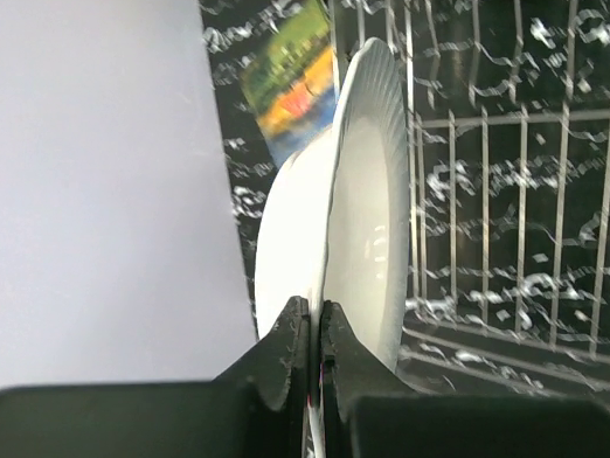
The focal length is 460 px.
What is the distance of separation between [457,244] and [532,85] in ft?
0.511

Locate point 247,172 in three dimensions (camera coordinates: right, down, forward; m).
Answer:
(-0.077, -0.076, 0.620)

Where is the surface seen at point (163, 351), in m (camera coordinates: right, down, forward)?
(-0.182, 0.157, 0.585)

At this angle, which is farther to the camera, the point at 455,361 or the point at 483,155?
the point at 455,361

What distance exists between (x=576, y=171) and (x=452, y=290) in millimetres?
162

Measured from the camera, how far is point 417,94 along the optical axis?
432 millimetres

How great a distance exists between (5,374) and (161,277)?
0.191 m

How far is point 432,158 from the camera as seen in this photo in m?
0.436

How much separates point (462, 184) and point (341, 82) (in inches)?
6.42

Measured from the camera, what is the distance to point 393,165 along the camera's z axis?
252mm

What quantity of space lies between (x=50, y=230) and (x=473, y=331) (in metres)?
0.448

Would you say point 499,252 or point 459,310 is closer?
point 499,252

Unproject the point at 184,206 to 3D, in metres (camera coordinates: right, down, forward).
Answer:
(-0.157, -0.029, 0.602)

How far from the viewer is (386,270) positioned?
25.8 centimetres

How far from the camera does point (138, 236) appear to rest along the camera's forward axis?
0.557 m

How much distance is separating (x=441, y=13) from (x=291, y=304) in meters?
0.362

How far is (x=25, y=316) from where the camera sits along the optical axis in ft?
1.533

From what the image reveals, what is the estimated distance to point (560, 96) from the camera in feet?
1.156

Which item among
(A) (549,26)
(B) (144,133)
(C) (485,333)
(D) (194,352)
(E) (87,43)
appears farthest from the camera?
(D) (194,352)

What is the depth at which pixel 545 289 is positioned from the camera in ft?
1.289

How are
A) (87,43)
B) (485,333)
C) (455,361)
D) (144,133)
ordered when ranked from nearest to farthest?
1. (485,333)
2. (455,361)
3. (87,43)
4. (144,133)

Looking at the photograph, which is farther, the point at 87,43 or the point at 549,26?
the point at 87,43

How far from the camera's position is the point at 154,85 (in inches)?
22.32
